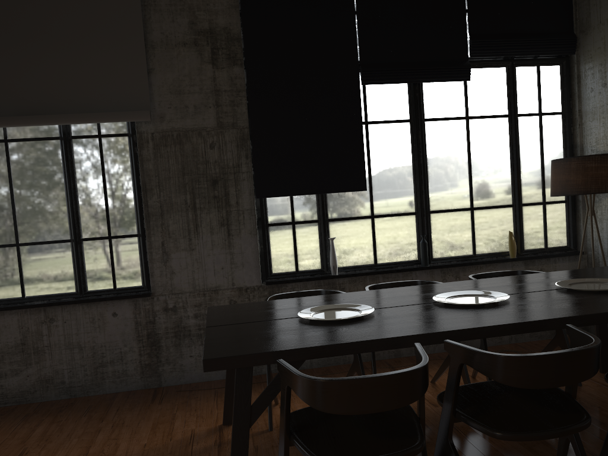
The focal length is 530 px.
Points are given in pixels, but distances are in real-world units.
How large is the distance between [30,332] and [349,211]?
351 centimetres

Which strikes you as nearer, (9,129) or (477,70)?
(9,129)

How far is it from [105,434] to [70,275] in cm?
178

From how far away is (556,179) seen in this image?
5.45m

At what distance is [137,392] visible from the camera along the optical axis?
5.39 meters

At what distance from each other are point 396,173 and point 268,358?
3.61 m

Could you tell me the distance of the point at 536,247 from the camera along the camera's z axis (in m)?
6.22

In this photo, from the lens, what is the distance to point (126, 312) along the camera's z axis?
5.40 m

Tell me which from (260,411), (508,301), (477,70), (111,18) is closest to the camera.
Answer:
(260,411)

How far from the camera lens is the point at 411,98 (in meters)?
5.86

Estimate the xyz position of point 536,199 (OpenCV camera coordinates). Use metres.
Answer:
(2.73, -0.54, 6.19)

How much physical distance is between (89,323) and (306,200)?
258 centimetres

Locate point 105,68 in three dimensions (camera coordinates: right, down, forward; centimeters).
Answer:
(-196, -174, 520)

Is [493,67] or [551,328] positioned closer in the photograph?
[551,328]

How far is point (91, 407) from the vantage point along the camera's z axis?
199 inches

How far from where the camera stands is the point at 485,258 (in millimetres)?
6086

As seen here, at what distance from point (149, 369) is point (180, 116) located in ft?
8.65

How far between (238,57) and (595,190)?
12.5ft

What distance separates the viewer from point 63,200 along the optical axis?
5.34 metres

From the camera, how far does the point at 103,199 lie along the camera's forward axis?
213 inches

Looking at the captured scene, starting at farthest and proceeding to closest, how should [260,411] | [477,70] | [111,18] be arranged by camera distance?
1. [477,70]
2. [111,18]
3. [260,411]

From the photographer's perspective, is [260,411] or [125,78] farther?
[125,78]

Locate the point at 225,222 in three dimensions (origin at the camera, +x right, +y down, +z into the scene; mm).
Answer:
(-818, -231, 5513)
